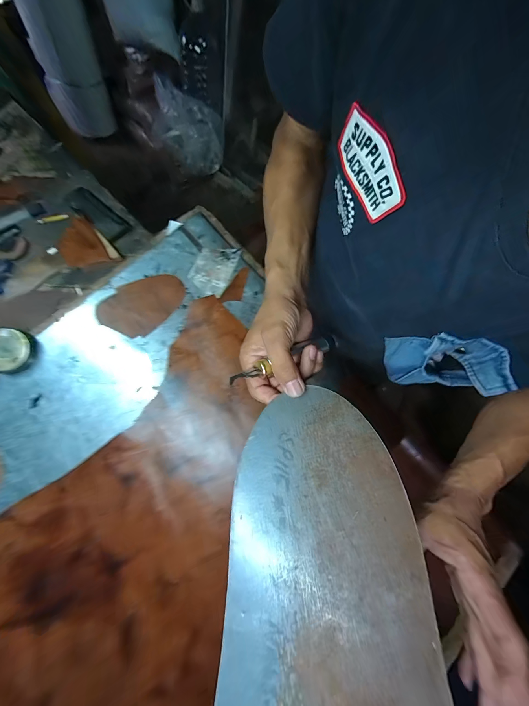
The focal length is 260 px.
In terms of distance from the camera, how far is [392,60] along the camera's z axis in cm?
16.6

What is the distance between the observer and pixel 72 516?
1.363 feet

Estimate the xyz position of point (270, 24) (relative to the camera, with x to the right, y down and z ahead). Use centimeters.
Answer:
(0.6, -30.9, 24.8)

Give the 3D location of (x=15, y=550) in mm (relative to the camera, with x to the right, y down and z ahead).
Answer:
(-372, 295, 395)

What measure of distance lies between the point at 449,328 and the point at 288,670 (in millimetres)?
282

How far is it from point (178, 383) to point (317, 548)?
0.338m

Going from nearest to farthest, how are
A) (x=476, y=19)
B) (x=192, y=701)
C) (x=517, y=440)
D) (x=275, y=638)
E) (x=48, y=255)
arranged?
(x=476, y=19)
(x=275, y=638)
(x=517, y=440)
(x=192, y=701)
(x=48, y=255)

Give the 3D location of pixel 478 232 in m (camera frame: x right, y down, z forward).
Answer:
(0.134, -0.075, 0.165)

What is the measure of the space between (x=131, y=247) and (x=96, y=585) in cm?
58.9

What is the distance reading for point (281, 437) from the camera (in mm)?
244

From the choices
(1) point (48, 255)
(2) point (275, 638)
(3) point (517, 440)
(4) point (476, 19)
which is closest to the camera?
(4) point (476, 19)

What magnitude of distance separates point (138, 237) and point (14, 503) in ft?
1.682

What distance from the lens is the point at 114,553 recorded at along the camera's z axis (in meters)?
0.405

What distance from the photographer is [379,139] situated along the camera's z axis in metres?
0.191

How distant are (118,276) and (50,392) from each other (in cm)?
23.7

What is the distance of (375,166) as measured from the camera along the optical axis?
206mm

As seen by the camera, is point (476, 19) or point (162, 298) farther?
point (162, 298)

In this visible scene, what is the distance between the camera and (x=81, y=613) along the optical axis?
38.8cm

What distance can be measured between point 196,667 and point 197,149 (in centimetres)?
185.7

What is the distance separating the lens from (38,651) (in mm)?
372

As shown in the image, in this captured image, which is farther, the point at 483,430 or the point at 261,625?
the point at 483,430

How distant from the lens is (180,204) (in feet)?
5.021
